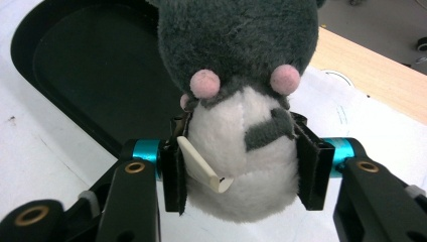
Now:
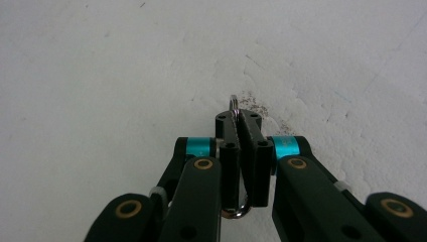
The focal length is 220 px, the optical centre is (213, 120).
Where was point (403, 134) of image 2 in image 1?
out of view
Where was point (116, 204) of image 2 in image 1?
on the gripper
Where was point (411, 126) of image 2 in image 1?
out of view
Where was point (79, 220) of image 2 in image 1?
out of view
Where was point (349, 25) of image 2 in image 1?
out of view
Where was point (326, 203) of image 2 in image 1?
on the gripper
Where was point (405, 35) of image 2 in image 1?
out of view
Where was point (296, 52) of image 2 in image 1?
out of view
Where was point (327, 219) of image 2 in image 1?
on the gripper
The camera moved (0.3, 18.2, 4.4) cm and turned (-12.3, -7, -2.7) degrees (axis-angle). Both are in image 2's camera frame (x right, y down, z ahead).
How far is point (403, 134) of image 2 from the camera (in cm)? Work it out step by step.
Same point in image 1: out of view, so can't triangulate
Depth ≈ 11.4 cm
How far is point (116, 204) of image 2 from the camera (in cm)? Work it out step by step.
Same point in image 1: it moves with the camera, so can't triangulate
Depth ≈ 5.3 cm
